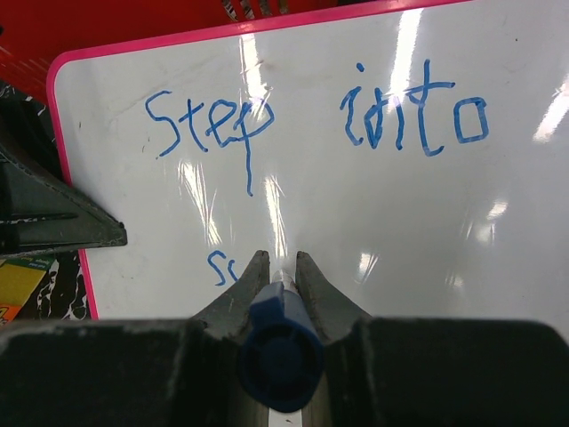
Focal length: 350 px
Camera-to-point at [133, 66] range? approximately 0.211 metres
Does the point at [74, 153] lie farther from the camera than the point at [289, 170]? yes
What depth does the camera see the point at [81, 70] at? approximately 0.224 metres
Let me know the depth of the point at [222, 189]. approximately 0.213 metres
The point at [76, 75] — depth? approximately 0.226 metres
